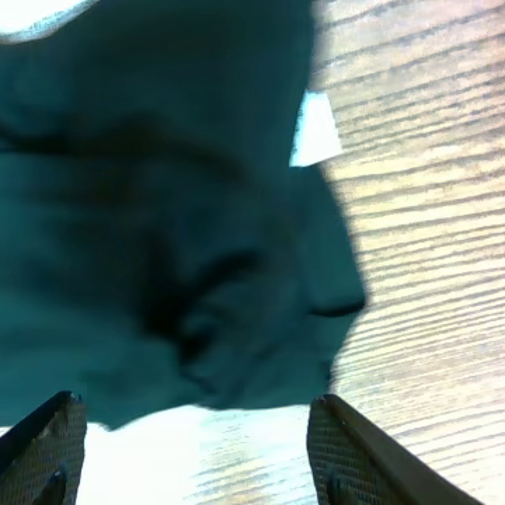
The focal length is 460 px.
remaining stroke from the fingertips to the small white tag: 10.7 centimetres
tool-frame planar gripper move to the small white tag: 4.7 centimetres right; 3.4 centimetres up
